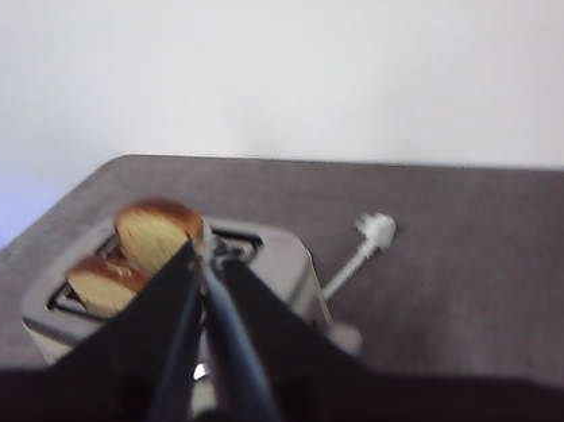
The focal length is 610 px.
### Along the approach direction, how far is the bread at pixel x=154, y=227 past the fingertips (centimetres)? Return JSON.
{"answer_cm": 34.9}

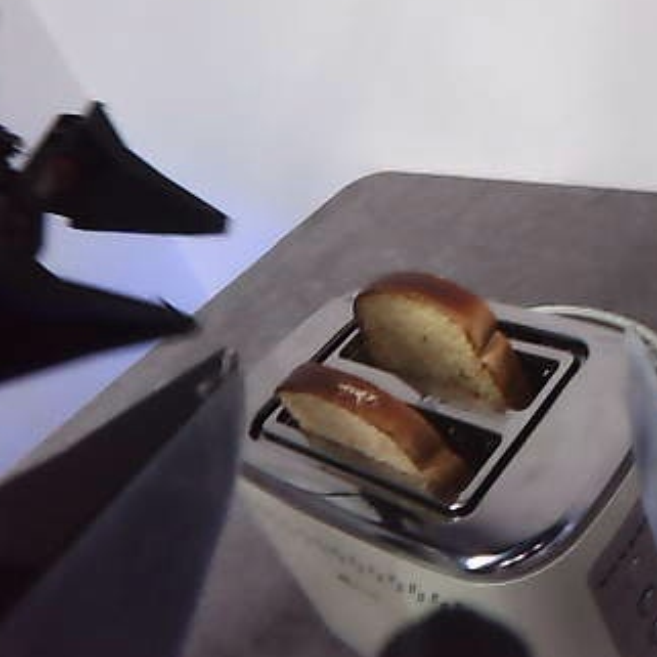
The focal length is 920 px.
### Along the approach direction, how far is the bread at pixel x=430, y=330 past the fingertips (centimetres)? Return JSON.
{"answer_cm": 32.7}

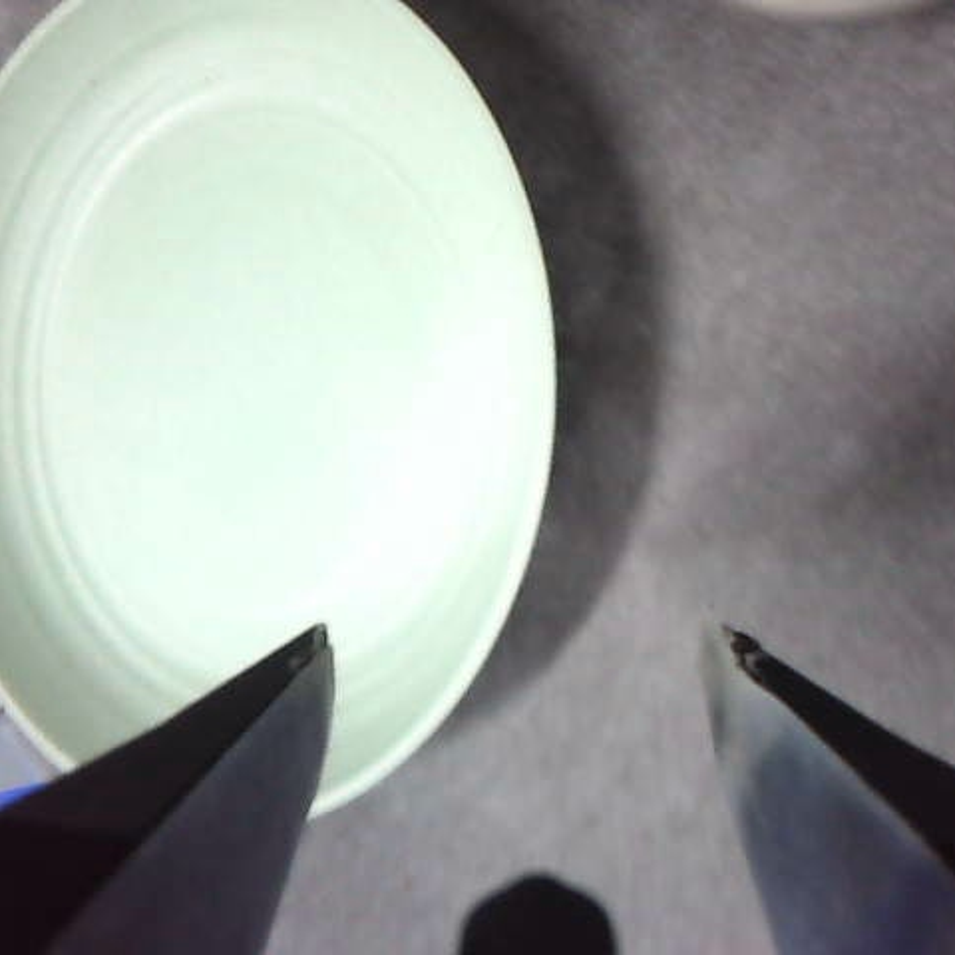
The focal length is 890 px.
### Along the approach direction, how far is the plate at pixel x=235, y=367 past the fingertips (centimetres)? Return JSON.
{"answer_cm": 12.8}

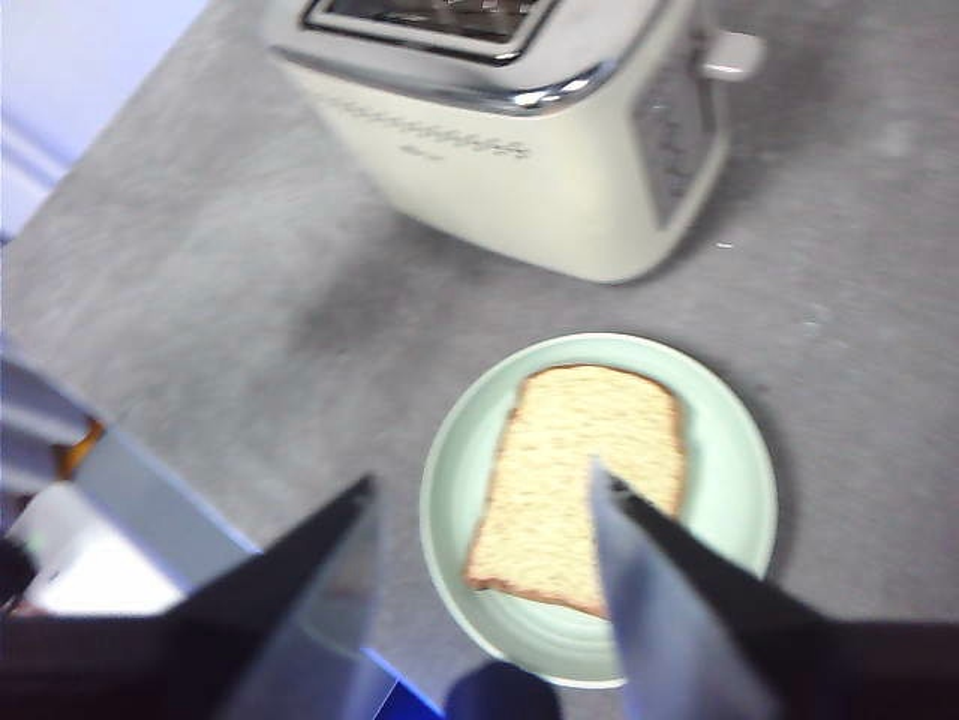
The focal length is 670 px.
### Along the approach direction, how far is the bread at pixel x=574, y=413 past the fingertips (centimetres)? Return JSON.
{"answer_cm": 26.5}

